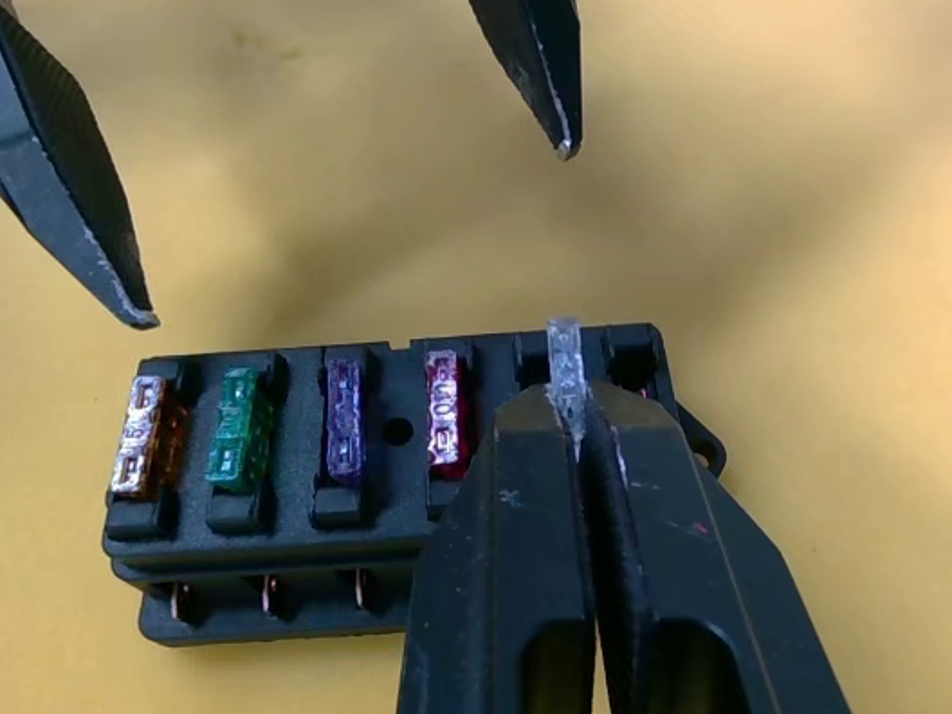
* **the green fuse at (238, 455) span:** 2.1 cm
